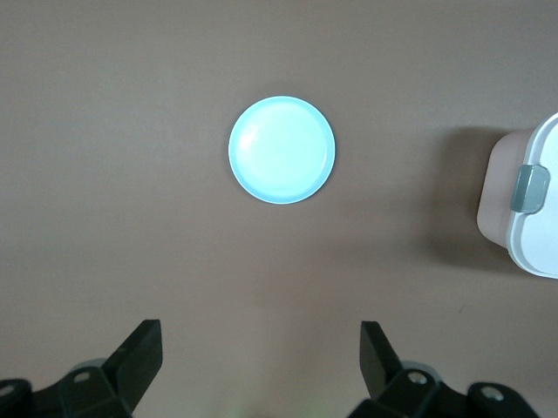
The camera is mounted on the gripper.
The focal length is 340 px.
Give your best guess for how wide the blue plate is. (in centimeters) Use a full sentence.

The real-world width of the blue plate is close to 18.5 cm.

